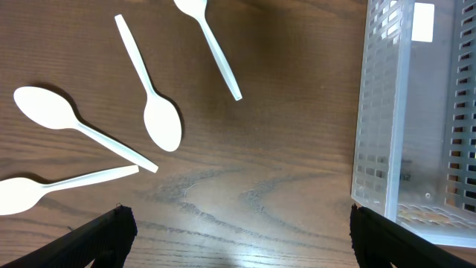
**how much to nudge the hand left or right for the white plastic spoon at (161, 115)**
0.091 metres left

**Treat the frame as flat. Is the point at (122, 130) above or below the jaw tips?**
Above

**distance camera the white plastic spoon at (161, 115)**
Roughly 0.275 metres

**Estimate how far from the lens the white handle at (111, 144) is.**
Roughly 0.274 metres

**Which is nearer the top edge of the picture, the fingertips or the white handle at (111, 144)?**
The white handle at (111, 144)

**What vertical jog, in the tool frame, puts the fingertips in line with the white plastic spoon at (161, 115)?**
0.029 metres down

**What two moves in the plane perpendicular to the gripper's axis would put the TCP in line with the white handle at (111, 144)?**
0.147 metres left and 0.059 metres down

